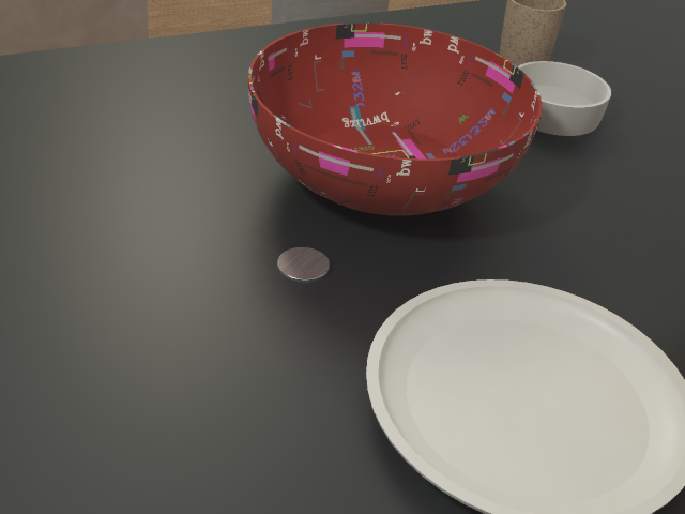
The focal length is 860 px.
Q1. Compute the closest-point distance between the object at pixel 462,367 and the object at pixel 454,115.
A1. 0.04 m

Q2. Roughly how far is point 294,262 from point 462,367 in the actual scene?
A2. 0.10 m

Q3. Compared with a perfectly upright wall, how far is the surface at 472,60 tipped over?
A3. 7°

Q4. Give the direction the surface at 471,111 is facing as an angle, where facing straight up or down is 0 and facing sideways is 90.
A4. 53°

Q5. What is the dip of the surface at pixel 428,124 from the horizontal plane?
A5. 38°

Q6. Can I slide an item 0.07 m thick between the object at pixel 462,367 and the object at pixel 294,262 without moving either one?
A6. No

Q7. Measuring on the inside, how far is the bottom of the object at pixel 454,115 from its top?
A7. 0.05 m

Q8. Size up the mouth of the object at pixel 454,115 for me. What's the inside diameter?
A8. 0.15 m

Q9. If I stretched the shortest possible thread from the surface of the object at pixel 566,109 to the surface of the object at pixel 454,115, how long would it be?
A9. 0.05 m

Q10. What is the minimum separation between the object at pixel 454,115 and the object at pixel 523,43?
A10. 0.10 m

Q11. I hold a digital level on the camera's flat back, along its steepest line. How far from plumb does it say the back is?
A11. 38°

